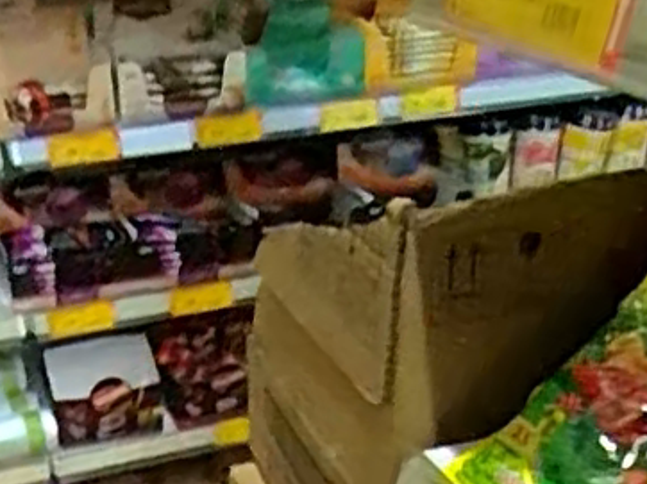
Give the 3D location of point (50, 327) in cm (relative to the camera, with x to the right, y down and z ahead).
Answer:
(-40.1, 12.5, 151.9)

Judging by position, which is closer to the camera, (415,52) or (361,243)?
(361,243)

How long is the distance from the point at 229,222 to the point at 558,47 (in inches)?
54.30

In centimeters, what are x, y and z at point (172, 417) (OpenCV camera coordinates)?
(-24.1, 27.8, 164.4)

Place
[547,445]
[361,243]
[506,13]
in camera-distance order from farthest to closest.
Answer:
[361,243]
[547,445]
[506,13]

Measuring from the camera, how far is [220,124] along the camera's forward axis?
1.537 metres

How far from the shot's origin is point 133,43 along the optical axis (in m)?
1.663

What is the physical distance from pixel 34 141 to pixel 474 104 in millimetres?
642

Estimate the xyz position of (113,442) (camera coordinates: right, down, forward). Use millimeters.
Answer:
(-328, 312, 1602)

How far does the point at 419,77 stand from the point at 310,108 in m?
0.207

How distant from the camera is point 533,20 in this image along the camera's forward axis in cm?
36.4

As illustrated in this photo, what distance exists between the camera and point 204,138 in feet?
5.037

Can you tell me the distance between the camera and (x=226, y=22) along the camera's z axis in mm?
1664

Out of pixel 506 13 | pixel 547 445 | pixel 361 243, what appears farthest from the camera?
pixel 361 243

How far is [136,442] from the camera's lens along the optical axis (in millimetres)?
1612

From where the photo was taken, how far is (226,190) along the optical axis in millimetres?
1703

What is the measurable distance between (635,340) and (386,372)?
119 mm

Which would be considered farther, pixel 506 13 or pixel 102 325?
pixel 102 325

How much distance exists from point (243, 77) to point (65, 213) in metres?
0.342

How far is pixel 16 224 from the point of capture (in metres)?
1.522

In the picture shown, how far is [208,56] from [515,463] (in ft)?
4.131

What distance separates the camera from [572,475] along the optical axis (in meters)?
0.421
